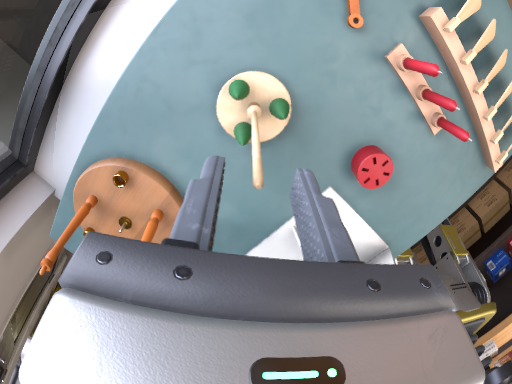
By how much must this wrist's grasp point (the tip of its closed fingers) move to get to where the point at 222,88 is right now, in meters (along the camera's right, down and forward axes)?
(-0.040, -0.109, 0.125)

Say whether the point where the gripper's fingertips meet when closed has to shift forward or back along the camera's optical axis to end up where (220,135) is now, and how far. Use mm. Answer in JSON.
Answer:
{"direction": "forward", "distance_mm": 163}

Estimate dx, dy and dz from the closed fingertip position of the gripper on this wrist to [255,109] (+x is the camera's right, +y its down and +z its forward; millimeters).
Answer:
(-2, -81, 120)

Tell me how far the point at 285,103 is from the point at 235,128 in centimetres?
6.4

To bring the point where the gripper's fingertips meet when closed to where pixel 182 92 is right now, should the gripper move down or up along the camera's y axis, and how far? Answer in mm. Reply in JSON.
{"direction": "up", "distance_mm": 109}

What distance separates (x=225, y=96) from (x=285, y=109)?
74mm

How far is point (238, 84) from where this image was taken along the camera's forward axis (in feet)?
0.835

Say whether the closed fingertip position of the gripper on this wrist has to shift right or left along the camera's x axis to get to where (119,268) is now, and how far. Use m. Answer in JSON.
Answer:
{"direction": "left", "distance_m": 0.034}

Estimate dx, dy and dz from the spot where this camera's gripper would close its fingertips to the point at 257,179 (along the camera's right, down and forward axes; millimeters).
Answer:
(-1, 2, -9)

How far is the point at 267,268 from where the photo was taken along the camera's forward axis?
0.209ft

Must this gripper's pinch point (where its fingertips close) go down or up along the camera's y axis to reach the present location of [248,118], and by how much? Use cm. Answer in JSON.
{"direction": "up", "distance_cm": 7.8}

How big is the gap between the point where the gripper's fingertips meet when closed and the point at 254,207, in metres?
0.225

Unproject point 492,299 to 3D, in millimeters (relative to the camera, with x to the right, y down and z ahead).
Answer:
(1617, 735, 1138)

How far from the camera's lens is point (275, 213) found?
1.253 feet

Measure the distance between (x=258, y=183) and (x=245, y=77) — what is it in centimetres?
17.9

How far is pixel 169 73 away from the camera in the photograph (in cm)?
27.0

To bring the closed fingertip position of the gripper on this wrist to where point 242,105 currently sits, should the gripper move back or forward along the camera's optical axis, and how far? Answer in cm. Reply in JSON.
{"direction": "forward", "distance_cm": 13.6}

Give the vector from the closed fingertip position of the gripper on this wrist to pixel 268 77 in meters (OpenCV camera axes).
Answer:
(0.012, -0.119, 0.119)

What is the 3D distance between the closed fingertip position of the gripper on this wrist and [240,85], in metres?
0.145

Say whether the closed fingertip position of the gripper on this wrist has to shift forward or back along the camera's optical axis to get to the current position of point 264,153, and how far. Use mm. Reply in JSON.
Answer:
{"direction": "forward", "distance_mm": 178}
